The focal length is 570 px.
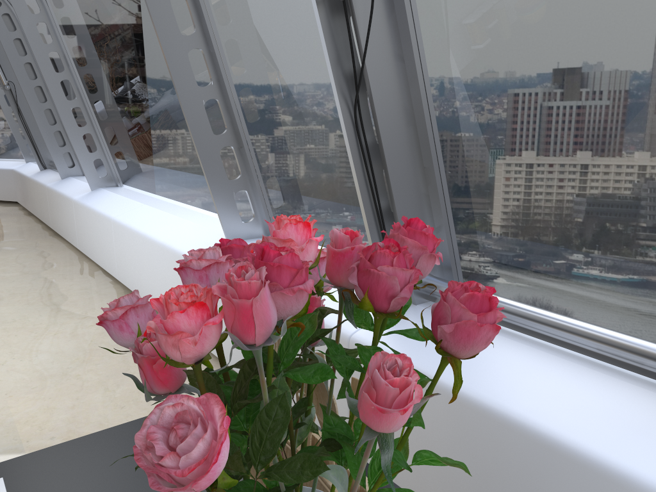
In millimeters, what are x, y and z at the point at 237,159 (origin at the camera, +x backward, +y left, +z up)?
(-3598, 574, 546)

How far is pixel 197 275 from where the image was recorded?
55 centimetres

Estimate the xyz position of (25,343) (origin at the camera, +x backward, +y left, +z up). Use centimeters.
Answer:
(-395, 210, -68)

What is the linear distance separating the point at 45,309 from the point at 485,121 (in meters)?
4.02

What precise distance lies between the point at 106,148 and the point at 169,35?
3532 mm

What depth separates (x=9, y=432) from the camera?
2847 mm

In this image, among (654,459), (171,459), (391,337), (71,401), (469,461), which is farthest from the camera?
(71,401)

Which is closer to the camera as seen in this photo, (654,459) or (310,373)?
(310,373)

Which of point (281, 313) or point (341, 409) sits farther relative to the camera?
point (341, 409)

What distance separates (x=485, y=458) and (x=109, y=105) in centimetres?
503

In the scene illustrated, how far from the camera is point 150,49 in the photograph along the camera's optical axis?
163 inches

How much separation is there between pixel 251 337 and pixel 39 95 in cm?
814

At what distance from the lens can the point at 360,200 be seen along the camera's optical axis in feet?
7.47

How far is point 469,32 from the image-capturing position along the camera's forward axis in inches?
75.0

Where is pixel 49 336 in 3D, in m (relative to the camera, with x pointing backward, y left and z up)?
(-4.08, 2.00, -0.65)

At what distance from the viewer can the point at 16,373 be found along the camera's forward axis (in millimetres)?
3498

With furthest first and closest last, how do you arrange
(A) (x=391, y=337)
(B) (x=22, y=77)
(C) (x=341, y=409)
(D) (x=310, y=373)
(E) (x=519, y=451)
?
(B) (x=22, y=77) > (C) (x=341, y=409) > (A) (x=391, y=337) > (E) (x=519, y=451) > (D) (x=310, y=373)

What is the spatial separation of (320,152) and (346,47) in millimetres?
885

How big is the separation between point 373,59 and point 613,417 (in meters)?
1.41

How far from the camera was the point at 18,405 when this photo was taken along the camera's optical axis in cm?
311

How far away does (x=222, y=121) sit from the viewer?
3702 millimetres

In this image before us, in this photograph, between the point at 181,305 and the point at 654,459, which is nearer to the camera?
the point at 181,305

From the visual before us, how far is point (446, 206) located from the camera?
7.72 feet
